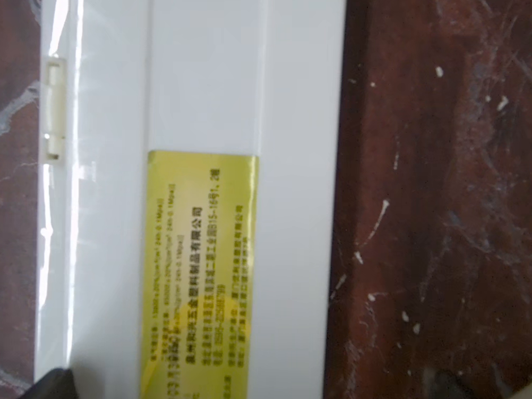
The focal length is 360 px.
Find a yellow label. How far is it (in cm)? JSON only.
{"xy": [199, 208], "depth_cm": 9.6}
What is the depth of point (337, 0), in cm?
9.5
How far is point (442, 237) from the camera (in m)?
0.13
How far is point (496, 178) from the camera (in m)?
0.13
